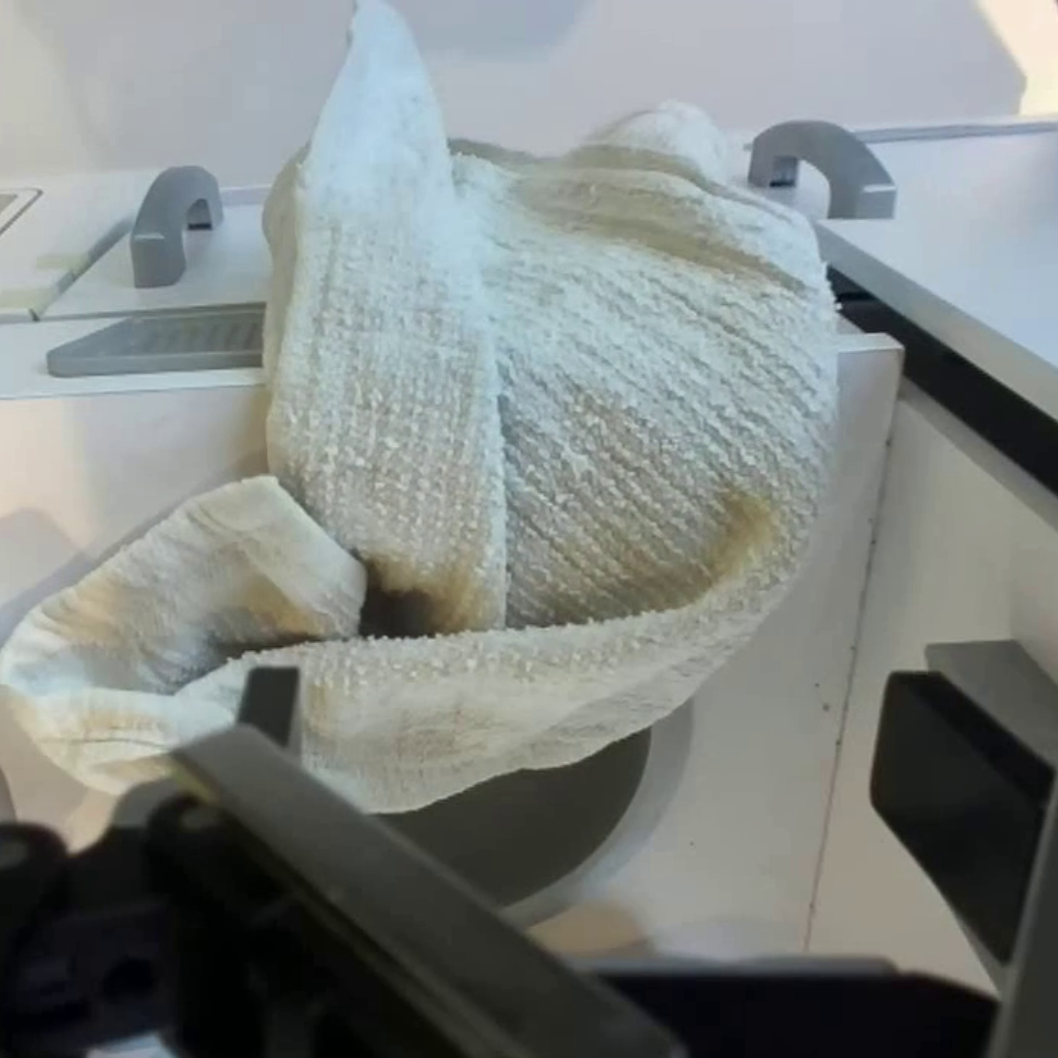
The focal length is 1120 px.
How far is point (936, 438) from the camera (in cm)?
25.8
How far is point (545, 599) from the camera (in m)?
0.28
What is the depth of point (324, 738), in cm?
30.7
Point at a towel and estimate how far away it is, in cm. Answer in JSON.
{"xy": [510, 547], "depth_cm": 27.8}
